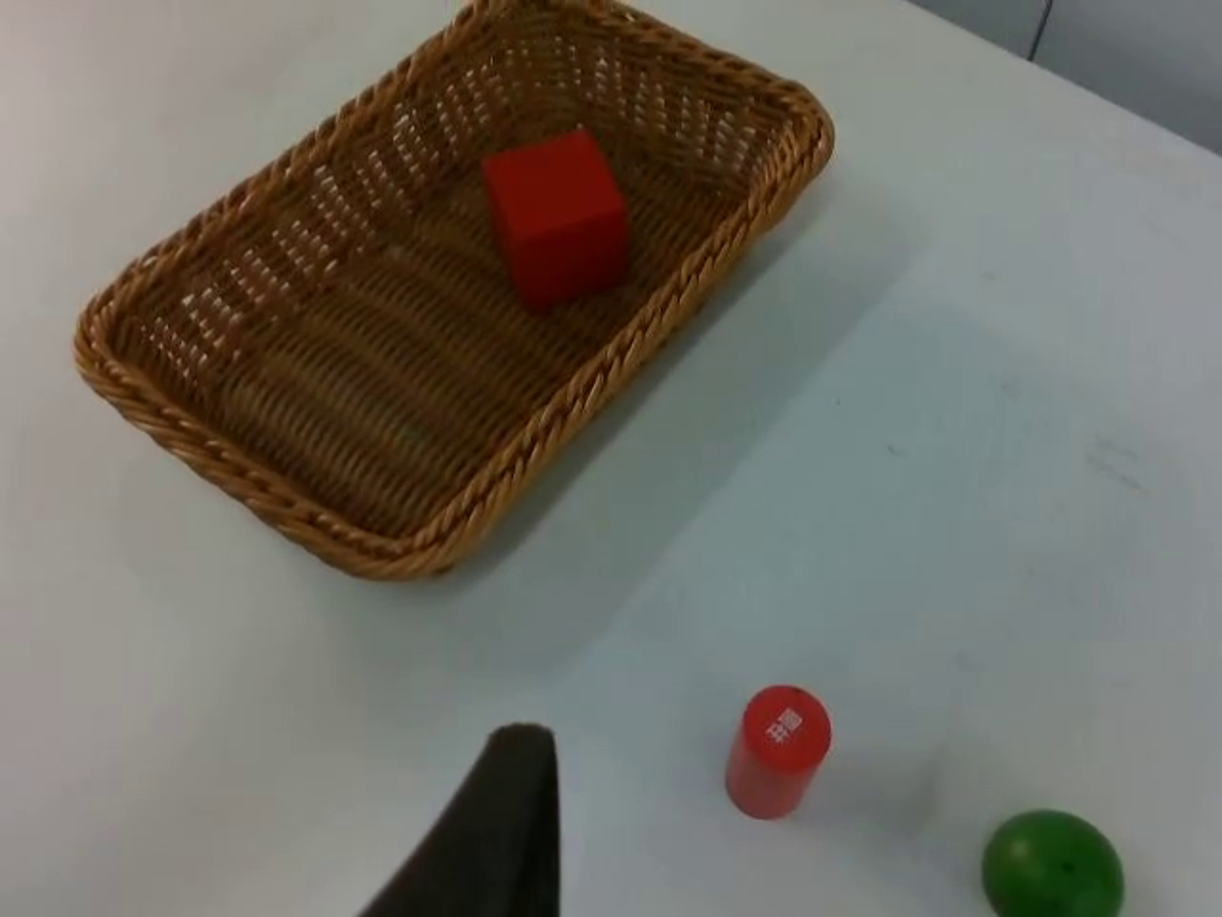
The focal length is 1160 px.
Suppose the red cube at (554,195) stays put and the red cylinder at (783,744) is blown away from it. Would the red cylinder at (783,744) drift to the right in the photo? yes
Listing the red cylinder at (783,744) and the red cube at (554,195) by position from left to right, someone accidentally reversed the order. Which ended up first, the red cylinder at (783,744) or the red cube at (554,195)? the red cylinder
